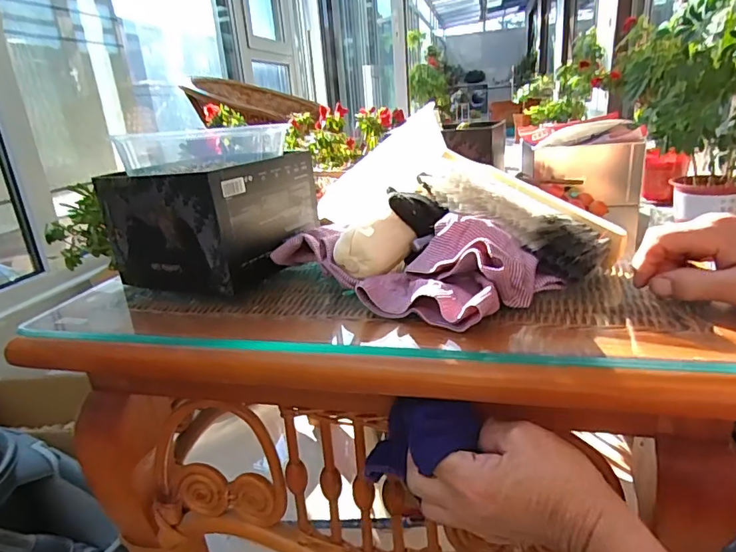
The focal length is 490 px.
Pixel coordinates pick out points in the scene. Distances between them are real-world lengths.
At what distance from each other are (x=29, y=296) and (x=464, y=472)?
149.7cm

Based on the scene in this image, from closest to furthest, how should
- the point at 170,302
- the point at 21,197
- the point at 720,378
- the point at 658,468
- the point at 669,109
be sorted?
the point at 720,378, the point at 658,468, the point at 170,302, the point at 21,197, the point at 669,109

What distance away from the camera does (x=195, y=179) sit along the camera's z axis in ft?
1.310

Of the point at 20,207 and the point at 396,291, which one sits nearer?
the point at 396,291

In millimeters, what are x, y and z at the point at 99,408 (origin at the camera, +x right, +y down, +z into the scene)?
(-255, 125, 461)

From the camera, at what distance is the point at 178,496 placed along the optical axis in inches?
18.74

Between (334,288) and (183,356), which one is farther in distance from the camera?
(334,288)

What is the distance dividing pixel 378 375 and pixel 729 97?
2.163m

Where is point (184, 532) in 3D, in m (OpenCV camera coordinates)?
(-0.181, 0.252, 0.477)

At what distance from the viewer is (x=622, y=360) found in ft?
0.959

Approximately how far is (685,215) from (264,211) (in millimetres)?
2148

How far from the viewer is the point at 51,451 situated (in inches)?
26.85

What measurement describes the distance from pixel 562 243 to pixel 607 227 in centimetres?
6.3

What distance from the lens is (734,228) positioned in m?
0.333

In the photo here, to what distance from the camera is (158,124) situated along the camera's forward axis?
7.106ft

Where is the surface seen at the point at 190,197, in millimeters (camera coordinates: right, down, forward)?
(-149, -66, 407)

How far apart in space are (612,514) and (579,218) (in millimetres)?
254

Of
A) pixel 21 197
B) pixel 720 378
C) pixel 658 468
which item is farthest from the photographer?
pixel 21 197

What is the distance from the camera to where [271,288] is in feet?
1.543

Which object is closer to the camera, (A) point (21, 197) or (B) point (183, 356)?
(B) point (183, 356)

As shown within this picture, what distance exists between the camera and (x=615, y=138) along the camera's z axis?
0.631 meters

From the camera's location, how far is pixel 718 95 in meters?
1.905

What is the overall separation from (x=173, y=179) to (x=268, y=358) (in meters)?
0.176
